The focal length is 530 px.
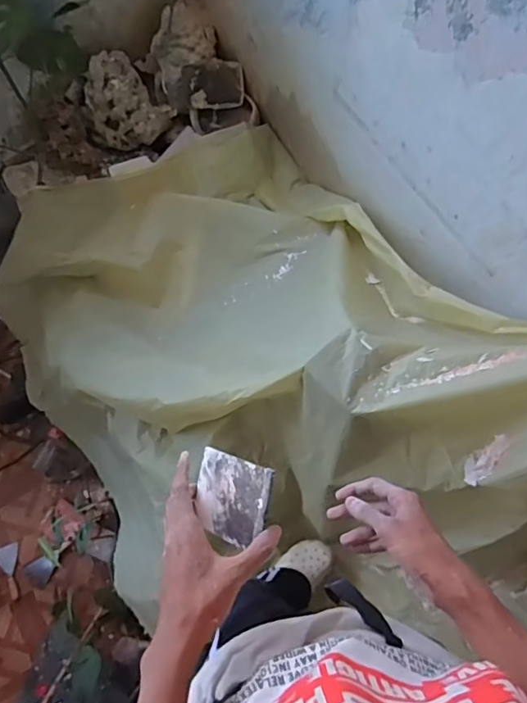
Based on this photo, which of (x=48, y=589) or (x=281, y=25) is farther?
(x=48, y=589)

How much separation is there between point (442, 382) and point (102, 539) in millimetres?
1417

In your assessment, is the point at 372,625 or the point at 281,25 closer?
the point at 372,625

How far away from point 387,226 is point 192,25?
3.023 ft

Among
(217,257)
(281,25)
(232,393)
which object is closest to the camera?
(232,393)

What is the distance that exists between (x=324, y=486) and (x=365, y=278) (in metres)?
0.533

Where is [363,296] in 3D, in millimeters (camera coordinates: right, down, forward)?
(252, -140, 1347)

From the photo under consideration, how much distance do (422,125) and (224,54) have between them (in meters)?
0.974

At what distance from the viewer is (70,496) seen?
193.0cm

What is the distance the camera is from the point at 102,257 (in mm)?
1681

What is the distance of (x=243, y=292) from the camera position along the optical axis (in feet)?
4.918

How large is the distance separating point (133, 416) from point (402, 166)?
936 mm

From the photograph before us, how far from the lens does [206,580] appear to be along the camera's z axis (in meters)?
0.447

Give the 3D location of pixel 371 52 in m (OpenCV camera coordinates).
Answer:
(0.227, -0.630, 1.117)

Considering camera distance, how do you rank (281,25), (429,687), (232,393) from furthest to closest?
(281,25) > (232,393) > (429,687)

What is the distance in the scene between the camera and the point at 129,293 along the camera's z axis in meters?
1.639

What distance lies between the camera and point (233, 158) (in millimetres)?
1667

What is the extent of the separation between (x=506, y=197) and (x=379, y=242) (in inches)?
12.50

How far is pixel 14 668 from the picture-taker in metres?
1.823

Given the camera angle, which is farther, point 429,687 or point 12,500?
point 12,500

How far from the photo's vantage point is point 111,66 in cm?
169.9

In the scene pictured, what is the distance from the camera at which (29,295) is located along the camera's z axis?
174.4cm

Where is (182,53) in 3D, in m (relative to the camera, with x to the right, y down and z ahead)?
(-0.261, -0.959, 1.706)
